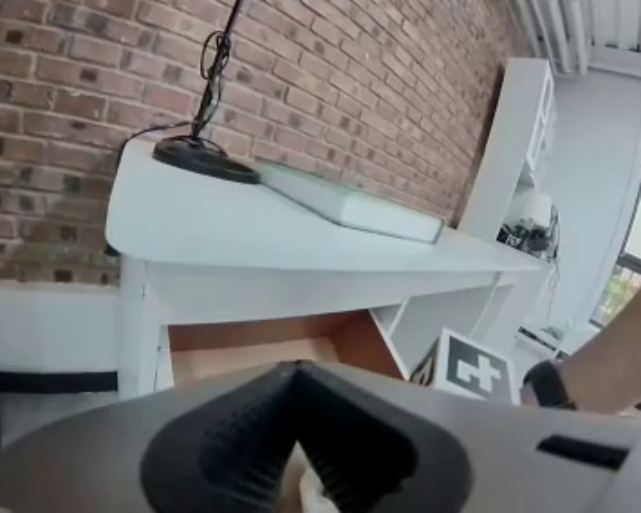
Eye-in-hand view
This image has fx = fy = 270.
Q: How far does the bare brick wall near (109,4) lie from the point of view of this shot?
A: 32.9 cm
Q: What's the distance to the spot at (167,123) from the camera position?
A: 52.9 cm
Q: Which is the closer of the two, the spot at (450,73) or the spot at (340,223)?
A: the spot at (340,223)
